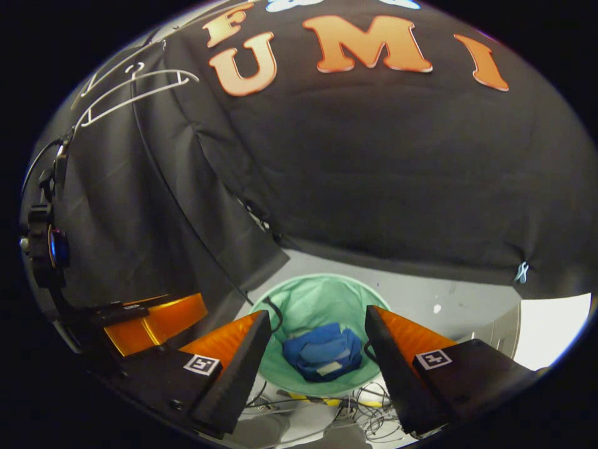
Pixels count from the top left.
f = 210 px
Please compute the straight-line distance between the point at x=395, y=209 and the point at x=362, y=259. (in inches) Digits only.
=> 17.0
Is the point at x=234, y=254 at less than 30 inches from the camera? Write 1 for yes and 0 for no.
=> 0
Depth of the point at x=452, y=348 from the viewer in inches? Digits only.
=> 2.4
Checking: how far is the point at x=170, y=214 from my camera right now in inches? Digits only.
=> 33.0
